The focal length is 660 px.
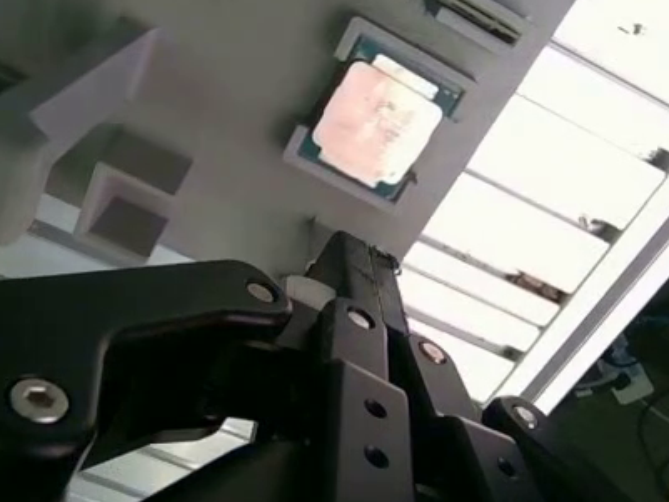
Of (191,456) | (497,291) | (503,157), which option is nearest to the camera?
(503,157)

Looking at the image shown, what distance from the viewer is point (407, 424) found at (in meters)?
0.093

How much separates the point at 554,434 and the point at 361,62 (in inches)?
7.30

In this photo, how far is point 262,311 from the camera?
11.0 centimetres

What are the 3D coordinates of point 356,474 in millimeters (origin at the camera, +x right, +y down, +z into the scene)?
(3, 26, 76)

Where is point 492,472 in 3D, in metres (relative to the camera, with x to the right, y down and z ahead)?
(0.022, 0.030, 0.089)

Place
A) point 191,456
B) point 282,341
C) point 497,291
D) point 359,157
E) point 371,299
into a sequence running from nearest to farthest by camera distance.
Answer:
point 282,341 < point 371,299 < point 359,157 < point 497,291 < point 191,456

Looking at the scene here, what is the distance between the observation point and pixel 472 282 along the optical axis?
33.4 cm

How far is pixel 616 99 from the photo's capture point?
293 millimetres

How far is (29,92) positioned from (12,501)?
5.44 inches

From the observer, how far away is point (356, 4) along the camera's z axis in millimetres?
268

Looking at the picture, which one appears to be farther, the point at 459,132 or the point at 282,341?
the point at 459,132

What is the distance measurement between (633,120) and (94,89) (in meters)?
0.223

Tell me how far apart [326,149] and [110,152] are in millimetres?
89

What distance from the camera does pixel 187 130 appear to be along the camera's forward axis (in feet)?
0.954

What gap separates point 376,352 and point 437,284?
8.78 inches

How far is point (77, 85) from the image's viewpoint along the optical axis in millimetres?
199

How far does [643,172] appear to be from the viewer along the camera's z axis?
30.7cm

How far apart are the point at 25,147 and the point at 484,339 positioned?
10.11 inches

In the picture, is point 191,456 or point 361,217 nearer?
point 361,217

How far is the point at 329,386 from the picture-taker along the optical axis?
0.093m

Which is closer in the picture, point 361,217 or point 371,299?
point 371,299

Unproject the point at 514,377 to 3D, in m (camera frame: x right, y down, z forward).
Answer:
(0.098, 0.069, 0.360)
